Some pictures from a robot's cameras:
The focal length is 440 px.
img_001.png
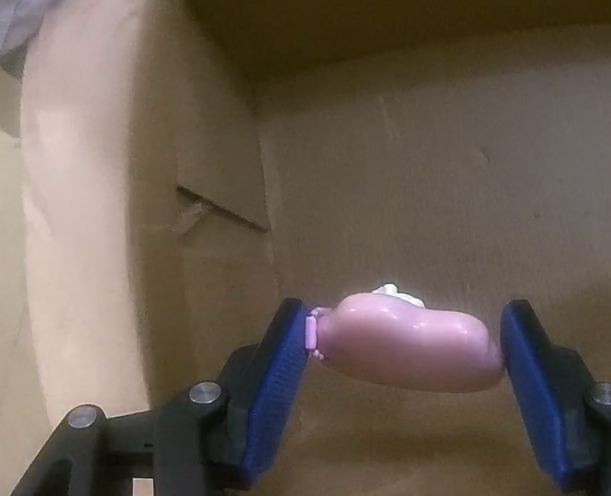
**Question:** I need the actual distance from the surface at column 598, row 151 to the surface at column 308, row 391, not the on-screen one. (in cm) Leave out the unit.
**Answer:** 17.5

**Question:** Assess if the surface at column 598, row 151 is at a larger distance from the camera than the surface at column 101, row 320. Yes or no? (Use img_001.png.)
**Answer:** no

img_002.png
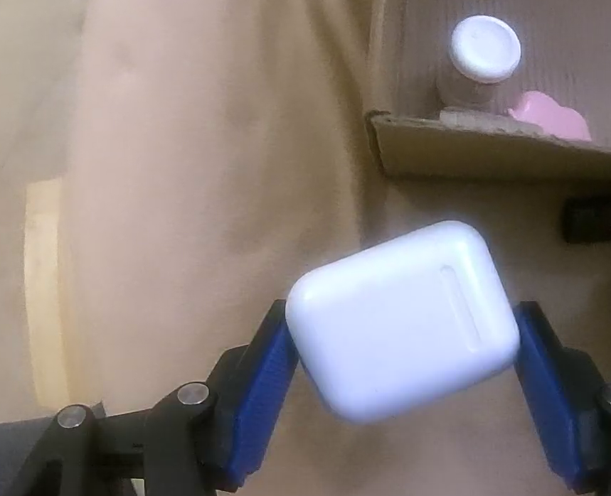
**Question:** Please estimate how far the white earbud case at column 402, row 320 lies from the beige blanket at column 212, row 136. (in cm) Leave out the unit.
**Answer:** 14.0

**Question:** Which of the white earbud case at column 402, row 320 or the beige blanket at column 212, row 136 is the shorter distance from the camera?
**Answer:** white earbud case

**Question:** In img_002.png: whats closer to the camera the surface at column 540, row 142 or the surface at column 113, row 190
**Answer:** surface at column 540, row 142

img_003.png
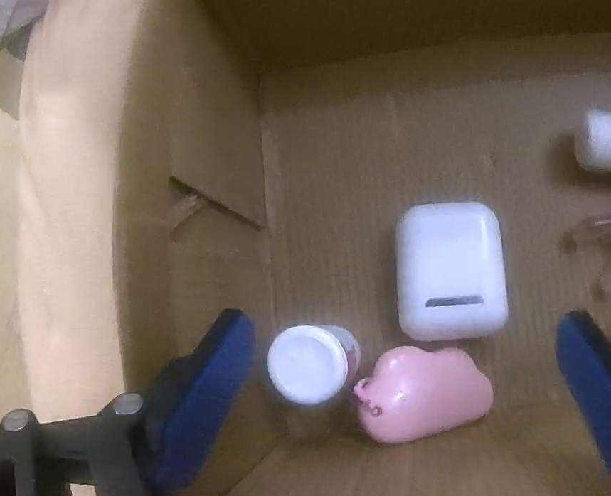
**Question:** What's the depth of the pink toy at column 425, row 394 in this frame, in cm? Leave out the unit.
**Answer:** 15.1

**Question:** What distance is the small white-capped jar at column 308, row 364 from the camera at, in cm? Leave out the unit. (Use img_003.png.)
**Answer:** 14.1

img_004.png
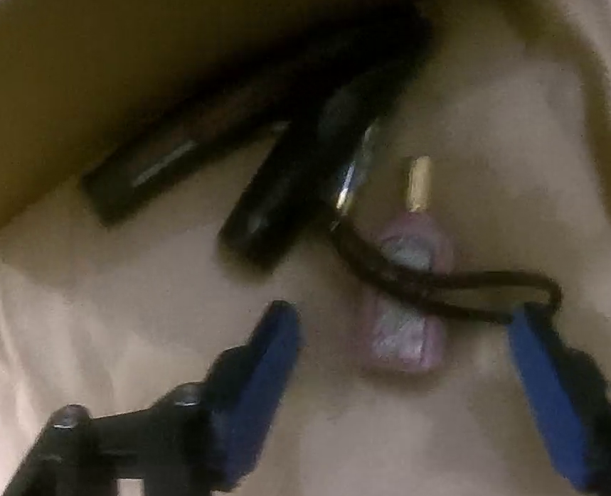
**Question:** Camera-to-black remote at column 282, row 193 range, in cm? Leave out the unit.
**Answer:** 11.2

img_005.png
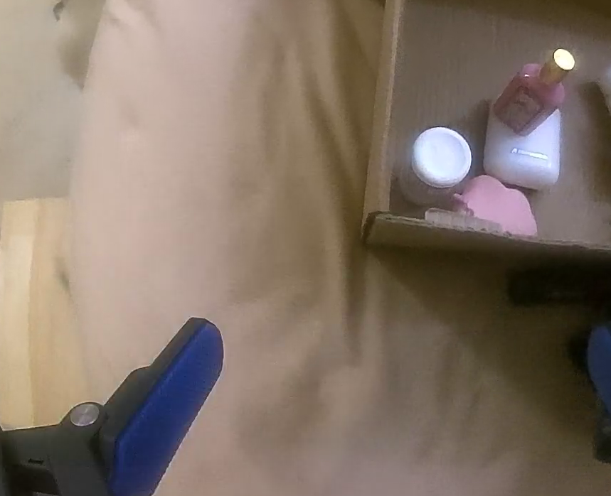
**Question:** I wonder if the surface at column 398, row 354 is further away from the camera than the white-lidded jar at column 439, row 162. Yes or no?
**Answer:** yes

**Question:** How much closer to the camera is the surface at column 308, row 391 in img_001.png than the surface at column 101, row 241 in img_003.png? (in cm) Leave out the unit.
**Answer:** 4.3

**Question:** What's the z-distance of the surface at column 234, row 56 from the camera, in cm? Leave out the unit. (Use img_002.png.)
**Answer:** 20.2

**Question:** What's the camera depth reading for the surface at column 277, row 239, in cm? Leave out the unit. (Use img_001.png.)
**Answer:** 20.6

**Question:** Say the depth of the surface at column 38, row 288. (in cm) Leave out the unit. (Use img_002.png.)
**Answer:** 62.3

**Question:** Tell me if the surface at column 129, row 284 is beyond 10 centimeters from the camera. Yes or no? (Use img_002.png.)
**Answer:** yes

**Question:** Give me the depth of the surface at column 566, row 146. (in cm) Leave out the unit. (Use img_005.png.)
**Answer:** 21.7

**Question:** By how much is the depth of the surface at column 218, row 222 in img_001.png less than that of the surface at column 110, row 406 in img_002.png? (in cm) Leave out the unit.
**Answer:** 4.2

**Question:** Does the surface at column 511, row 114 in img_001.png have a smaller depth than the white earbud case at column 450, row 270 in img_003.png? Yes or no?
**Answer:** no

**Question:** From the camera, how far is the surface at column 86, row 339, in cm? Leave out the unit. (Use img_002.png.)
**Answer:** 20.7

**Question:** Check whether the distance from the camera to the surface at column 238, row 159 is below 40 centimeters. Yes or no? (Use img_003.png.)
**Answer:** yes

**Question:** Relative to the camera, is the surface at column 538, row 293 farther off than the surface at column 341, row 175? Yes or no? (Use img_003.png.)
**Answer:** no

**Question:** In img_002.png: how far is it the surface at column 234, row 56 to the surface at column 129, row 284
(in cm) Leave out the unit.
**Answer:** 12.2

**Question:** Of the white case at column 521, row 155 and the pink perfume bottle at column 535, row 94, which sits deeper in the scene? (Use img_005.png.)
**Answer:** white case

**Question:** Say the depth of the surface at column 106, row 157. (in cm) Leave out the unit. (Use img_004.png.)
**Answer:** 13.5

